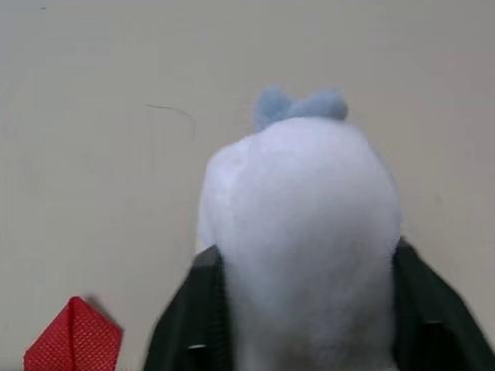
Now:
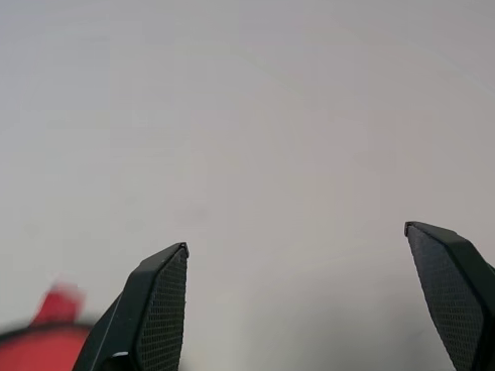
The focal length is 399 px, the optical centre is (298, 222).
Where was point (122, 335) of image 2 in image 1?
on the gripper
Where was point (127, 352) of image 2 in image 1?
on the gripper
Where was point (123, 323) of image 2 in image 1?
on the gripper
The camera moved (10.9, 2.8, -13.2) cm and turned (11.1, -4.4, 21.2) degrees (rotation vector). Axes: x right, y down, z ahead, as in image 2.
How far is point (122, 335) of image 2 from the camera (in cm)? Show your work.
Match in image 1: it moves with the camera, so can't triangulate
Estimated depth ≈ 8.2 cm
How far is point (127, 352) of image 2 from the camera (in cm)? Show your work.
Match in image 1: it moves with the camera, so can't triangulate
Estimated depth ≈ 7.8 cm
